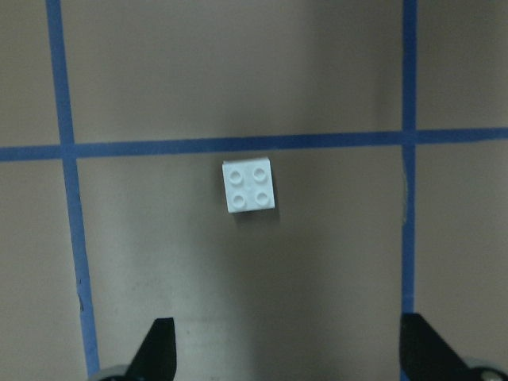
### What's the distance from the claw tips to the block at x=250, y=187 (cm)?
10.4

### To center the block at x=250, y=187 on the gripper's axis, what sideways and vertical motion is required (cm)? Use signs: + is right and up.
-1.7, 5.1

